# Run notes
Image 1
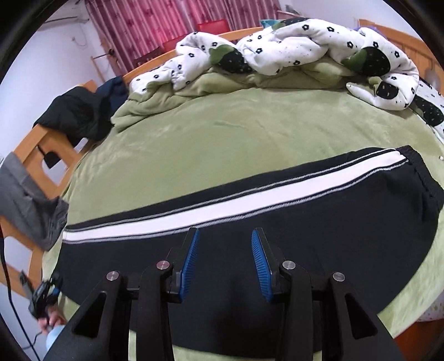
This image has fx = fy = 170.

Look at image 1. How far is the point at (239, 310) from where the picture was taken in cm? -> 17.9cm
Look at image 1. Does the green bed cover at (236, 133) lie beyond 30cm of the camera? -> yes
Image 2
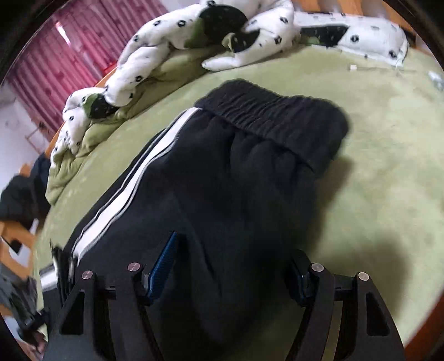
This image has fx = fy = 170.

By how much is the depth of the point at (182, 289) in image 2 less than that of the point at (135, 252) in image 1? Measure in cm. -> 17.0cm
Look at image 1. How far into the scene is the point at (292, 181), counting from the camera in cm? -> 26.5cm
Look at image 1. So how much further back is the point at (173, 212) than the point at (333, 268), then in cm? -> 12.7cm
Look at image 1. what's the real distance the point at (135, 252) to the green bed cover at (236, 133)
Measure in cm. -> 35.8cm
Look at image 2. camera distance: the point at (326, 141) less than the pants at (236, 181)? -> yes
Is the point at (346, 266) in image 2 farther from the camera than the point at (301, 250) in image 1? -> no
